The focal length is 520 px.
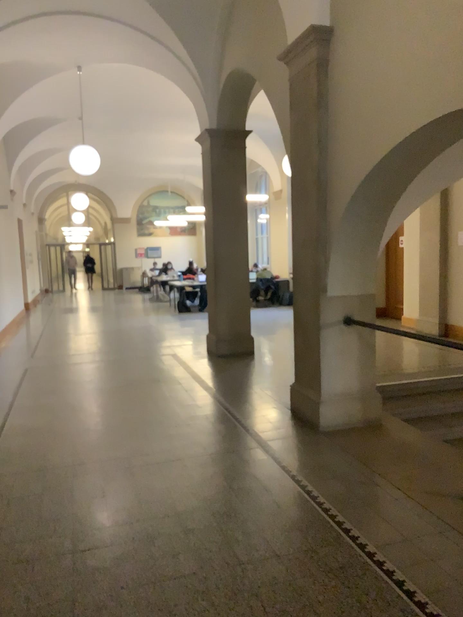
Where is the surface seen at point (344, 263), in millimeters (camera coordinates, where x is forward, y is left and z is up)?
(4312, -954, 326)

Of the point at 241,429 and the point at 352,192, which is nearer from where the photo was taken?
the point at 352,192

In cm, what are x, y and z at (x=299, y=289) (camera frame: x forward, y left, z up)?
(459, -61, 11)

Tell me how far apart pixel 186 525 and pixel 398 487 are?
4.49 ft

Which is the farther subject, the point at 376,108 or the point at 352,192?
the point at 352,192

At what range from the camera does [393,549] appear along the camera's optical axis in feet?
8.57

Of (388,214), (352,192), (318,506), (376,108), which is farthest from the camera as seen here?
(388,214)

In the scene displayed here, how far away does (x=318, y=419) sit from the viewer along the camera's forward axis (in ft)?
14.4

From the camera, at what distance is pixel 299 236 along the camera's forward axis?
4469 mm

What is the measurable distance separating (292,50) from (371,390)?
2.98 m

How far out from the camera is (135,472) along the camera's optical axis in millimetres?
3611

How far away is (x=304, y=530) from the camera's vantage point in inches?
111

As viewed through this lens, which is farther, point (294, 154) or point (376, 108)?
point (294, 154)

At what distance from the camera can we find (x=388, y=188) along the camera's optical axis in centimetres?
394

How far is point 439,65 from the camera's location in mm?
2934

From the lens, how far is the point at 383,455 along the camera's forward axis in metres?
3.79

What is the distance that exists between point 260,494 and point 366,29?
3.23 m

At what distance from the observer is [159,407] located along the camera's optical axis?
4992 mm

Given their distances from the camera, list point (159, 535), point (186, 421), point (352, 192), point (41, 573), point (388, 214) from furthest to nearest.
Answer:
point (186, 421) → point (388, 214) → point (352, 192) → point (159, 535) → point (41, 573)

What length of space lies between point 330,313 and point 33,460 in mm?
2619

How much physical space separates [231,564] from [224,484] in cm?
87

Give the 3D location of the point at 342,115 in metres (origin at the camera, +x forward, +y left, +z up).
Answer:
(3.99, -0.86, 1.43)

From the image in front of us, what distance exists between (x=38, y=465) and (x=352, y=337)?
8.81ft
